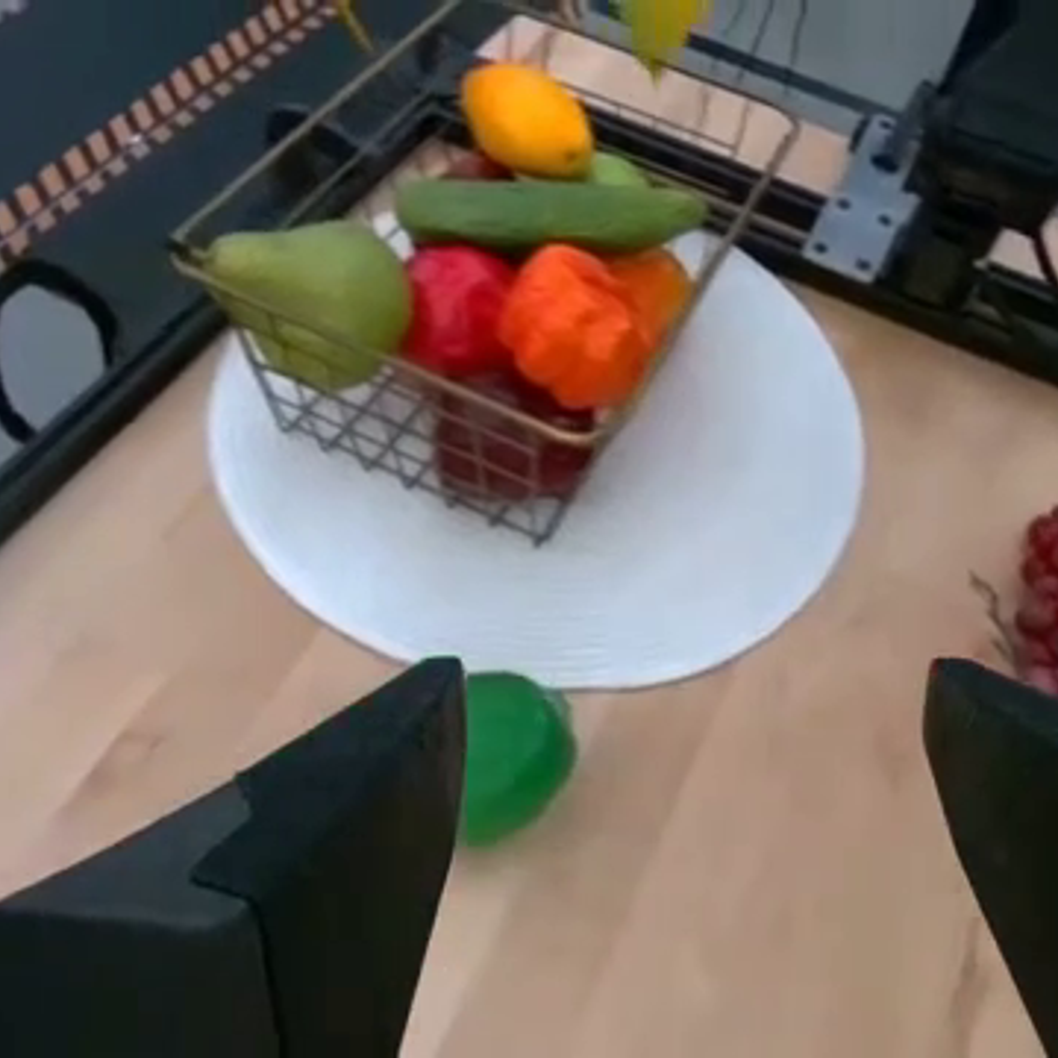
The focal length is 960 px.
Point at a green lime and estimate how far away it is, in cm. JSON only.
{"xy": [521, 739], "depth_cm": 38.4}
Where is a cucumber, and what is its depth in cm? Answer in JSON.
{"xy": [501, 216], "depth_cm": 49.2}
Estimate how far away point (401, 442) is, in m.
0.52
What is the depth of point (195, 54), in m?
2.09
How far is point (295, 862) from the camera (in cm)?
6.3
